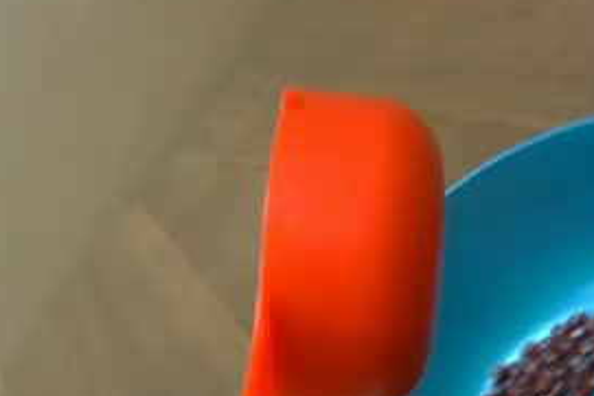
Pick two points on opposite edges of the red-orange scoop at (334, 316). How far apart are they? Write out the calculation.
Actual size ≈ 3.0 cm
Endpoints: (257, 307), (431, 329)
Size in the image = √((431 − 257)² + (329 − 307)²) = 175 px
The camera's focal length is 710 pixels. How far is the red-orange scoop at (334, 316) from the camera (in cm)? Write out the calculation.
Distance from the camera = focal length × actual size / size in the image = 710 × 3.0 / 175 = 12.2 cm
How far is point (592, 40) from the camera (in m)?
0.422
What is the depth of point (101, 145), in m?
0.926
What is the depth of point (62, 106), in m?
0.892
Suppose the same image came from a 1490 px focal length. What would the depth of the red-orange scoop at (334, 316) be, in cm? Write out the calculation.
Distance from the camera = focal length × actual size / size in the image = 1490 × 3.0 / 175 = 25.5 cm
